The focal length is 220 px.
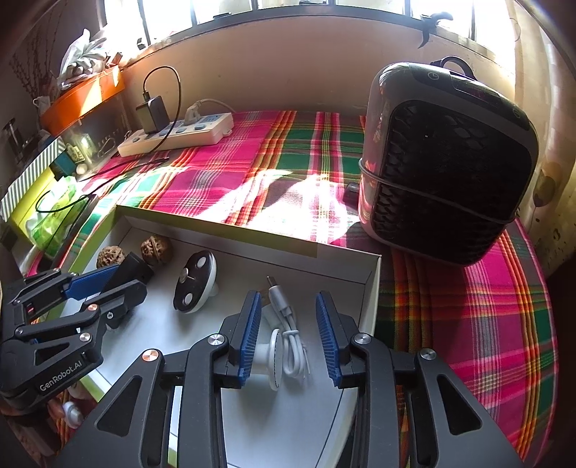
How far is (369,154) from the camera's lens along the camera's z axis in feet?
0.397

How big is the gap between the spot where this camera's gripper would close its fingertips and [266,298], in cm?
2.0

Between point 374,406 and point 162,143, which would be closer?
point 374,406

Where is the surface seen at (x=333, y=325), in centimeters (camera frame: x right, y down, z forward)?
(2.0, 3.5, 8.7)

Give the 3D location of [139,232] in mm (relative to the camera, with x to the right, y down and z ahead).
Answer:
(-151, -9, 192)

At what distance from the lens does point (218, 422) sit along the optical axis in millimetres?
43

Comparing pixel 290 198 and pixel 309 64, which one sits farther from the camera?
pixel 309 64

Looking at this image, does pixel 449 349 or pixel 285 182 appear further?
pixel 285 182

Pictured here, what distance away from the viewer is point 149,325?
0.135 metres

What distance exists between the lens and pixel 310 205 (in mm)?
195

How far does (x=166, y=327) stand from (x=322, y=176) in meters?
0.201

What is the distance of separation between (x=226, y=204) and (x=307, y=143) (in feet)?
0.478

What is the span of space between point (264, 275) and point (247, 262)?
17 mm

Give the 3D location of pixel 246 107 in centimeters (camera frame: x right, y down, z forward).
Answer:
(-8.3, -27.8, 39.5)

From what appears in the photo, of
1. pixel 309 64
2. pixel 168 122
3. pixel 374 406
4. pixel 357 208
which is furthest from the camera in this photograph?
pixel 168 122

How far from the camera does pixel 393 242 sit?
0.144 metres

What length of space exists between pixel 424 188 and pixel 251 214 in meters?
0.142

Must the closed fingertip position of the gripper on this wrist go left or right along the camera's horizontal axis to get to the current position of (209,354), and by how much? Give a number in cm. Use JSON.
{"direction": "left", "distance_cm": 2.8}

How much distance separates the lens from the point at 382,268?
0.151 meters

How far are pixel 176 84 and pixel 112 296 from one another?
48.7 cm

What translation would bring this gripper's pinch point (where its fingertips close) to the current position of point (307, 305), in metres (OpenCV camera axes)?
(0.012, 0.005, 0.008)

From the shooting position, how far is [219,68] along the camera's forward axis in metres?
0.335

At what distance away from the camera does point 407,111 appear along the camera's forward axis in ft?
0.273

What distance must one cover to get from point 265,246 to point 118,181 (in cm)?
31.4

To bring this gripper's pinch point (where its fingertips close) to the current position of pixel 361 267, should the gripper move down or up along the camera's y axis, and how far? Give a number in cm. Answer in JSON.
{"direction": "up", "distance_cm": 2.1}

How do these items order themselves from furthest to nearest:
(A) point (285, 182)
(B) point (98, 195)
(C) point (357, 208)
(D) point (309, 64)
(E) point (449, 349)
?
(D) point (309, 64), (B) point (98, 195), (A) point (285, 182), (C) point (357, 208), (E) point (449, 349)

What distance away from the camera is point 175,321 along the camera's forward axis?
136mm
